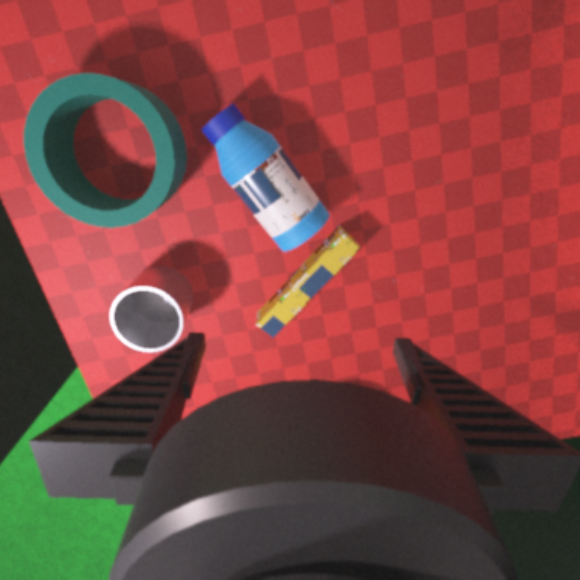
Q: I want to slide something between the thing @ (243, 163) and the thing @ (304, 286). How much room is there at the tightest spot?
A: about 1.8 centimeters
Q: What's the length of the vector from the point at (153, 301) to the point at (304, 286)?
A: about 13.6 centimeters
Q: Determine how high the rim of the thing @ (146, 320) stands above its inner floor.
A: about 4.7 centimeters
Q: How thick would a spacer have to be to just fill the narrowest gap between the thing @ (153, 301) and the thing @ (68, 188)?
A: about 4.6 centimeters
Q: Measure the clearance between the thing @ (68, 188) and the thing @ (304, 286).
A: about 12.0 centimeters
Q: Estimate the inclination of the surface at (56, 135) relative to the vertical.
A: about 0 degrees
